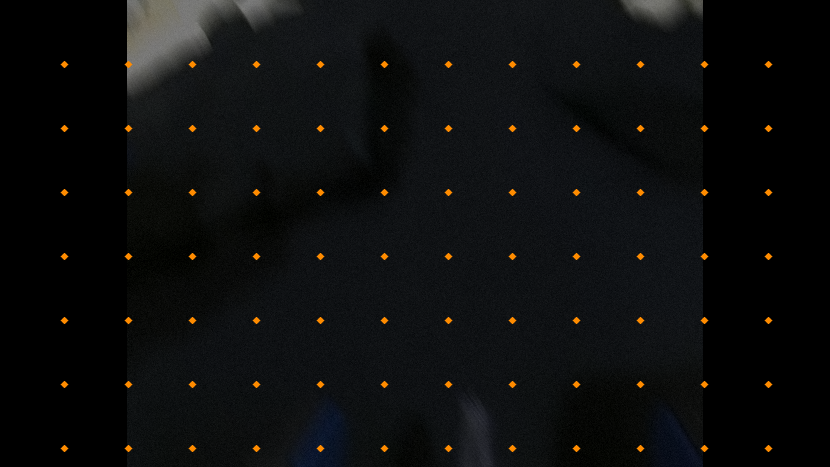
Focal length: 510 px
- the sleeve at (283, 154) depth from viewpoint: 236 mm
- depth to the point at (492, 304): 174 mm
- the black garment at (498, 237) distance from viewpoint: 193 mm
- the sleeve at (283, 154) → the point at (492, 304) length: 125 mm
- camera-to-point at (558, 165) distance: 206 mm
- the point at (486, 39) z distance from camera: 278 mm
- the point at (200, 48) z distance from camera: 413 mm
